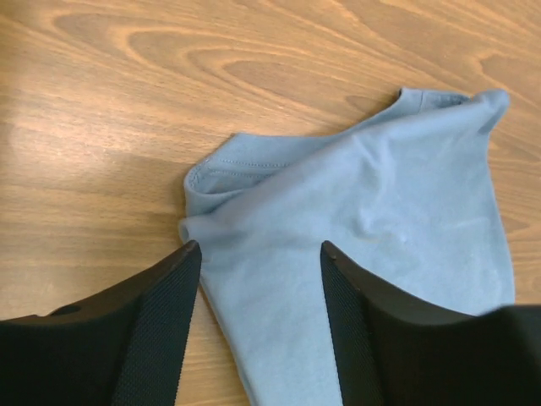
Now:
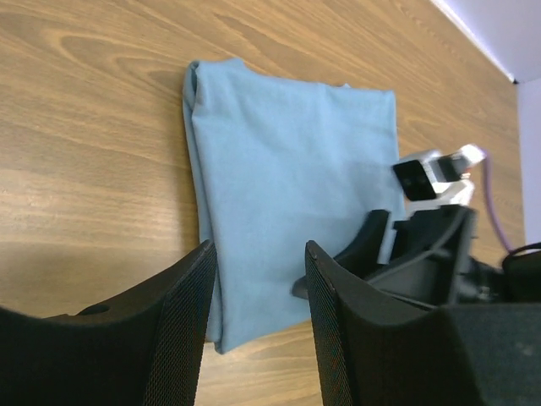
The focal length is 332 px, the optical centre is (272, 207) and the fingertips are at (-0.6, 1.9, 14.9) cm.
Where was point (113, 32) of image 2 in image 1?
[184, 19]
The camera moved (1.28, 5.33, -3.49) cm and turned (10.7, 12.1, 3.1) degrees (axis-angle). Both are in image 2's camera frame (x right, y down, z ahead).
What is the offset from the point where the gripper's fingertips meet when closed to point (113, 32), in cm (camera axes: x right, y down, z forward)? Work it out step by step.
In image 1: (184, 19)
Lens distortion: small
Without the rotation = (184, 19) rotated by (-10.7, -12.1, -3.1) degrees = (106, 89)
Parallax in y = 89 - 32 = 57 px
Pixels from centre = 89 - 207 = -118 px
Depth = (focal length × move down - pixels from centre × move ahead) / parallax = (332 × 5.33 - (-118) × (-3.49)) / 57 = (1769.56 - 411.82) / 57 = 1357.74 / 57 = 23.8 cm
Right of the camera ≈ -11.6 cm
Down from the camera ≈ -12.6 cm
From the fingertips = (right, down, depth) - fingertips = (-11.6, -12.6, 23.8) - (-0.6, 1.9, 14.9) = (-11.0, -14.5, 8.9) cm
Between the fingers? no
